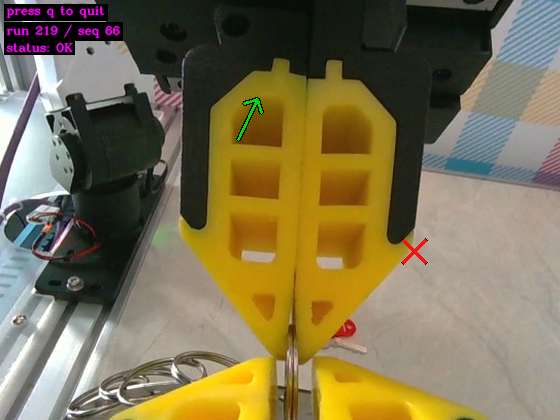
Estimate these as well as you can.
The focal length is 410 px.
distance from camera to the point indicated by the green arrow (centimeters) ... 8.6
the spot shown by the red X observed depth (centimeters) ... 47.9
